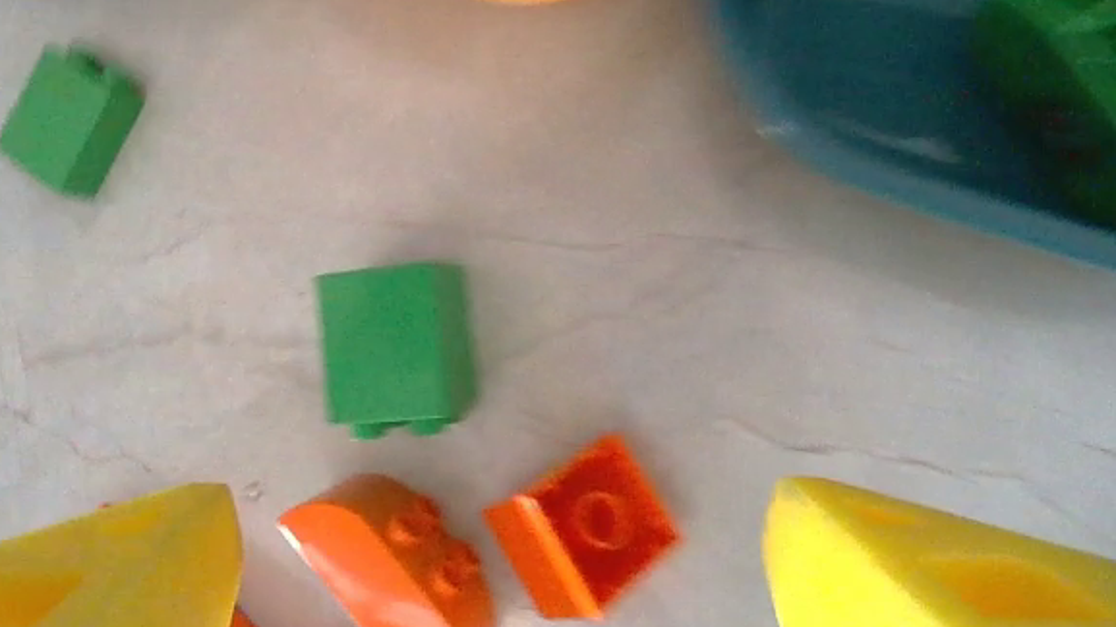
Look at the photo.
Query: If the camera were centred on the orange lego at (581, 531) and should pan to centre the green lego at (401, 366), which pan direction would be an error, right or left?
Result: right
Query: Suppose a coordinate system puts the green lego at (401, 366) at a higher x than the orange lego at (581, 531). Toward which image side, left or right, does x increase?
Result: left
